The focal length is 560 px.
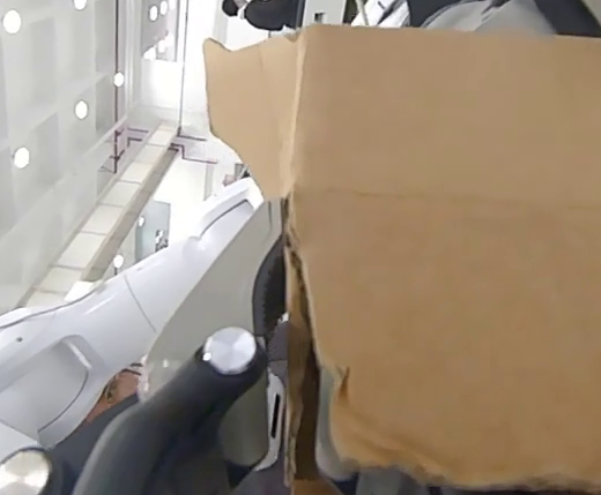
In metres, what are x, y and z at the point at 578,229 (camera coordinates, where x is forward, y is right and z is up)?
(0.074, 0.038, 0.003)

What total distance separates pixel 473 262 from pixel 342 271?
0.017 m

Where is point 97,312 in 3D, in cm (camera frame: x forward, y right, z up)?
(59.1, -21.5, -6.6)

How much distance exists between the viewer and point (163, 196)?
694.6cm

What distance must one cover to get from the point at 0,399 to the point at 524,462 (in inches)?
22.60

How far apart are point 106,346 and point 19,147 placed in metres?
6.331

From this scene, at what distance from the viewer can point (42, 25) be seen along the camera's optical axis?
604.9cm

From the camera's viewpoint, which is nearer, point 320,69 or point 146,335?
point 320,69

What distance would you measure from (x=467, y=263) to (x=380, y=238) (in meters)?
0.012

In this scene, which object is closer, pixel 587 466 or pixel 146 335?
pixel 587 466

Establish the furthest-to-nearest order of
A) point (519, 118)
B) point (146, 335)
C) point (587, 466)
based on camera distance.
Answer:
point (146, 335), point (519, 118), point (587, 466)

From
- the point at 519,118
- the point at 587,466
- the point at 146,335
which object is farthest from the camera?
the point at 146,335

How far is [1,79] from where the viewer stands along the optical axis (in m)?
5.581

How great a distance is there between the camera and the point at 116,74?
7357 millimetres

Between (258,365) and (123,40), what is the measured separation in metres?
8.061

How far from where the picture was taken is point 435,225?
7.5 cm

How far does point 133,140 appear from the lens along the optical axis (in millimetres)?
7366

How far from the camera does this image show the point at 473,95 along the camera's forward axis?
103mm

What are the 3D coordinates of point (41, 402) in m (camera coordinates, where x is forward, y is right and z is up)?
(0.555, -0.256, -0.150)

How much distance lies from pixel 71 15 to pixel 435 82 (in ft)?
24.744

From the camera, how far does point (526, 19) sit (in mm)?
199

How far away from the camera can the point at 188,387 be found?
8.2cm
